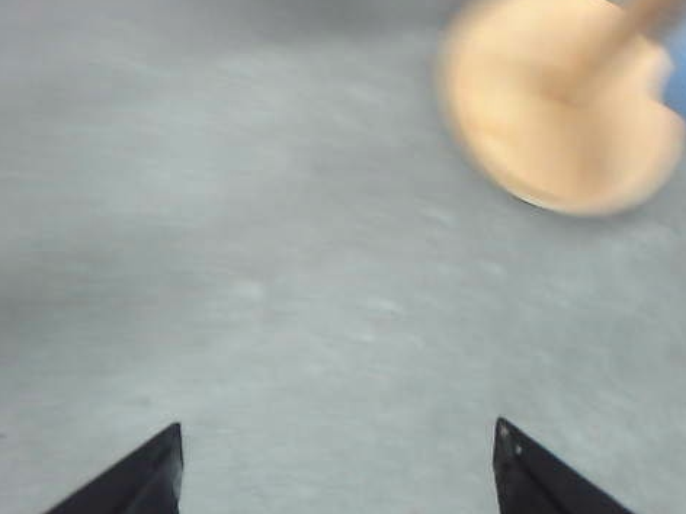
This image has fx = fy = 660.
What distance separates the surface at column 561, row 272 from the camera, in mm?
Approximately 412 mm.
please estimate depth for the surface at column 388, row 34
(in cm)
43.8 cm from the camera.
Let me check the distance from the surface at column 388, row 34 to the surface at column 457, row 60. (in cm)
4.8 cm
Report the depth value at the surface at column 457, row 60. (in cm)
I'd say 43.2 cm.
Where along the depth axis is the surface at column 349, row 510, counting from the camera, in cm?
Approximately 35.6 cm.
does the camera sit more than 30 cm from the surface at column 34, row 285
yes
